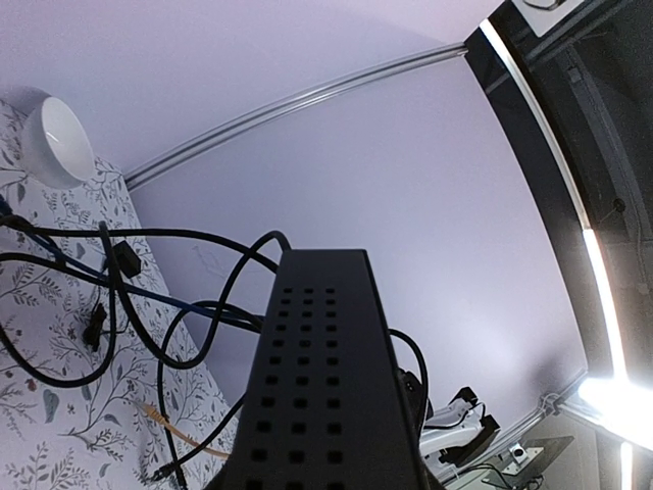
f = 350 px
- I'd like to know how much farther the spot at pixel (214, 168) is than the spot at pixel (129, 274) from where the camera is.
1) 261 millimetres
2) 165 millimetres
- 1
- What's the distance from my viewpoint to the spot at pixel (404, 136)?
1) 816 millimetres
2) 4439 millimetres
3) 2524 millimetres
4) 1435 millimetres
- 1
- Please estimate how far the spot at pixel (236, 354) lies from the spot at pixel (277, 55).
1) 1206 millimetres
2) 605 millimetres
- 2
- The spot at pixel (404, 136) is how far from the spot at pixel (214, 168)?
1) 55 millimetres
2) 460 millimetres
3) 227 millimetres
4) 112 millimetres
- 2
